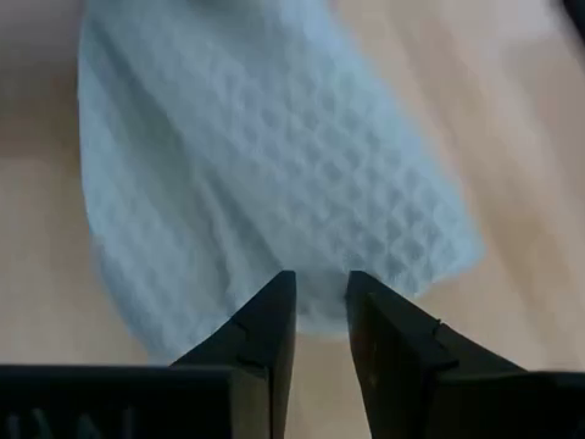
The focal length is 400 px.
Which one's nearer, the spot at (380, 314) or the spot at (428, 34)? spot at (380, 314)
Which one's nearer, the spot at (76, 350) or the spot at (45, 24)? spot at (76, 350)
Which one's nearer, the spot at (137, 329) or the spot at (553, 157)? spot at (137, 329)
At what distance from the camera does the spot at (55, 132) appear? Measure in cm. A rough figure will do. Just the number. 15
I need the actual distance from the spot at (553, 157) to the spot at (76, 350), not the on-screen one. Measure in cm. A rough figure will do. Just the number. 21
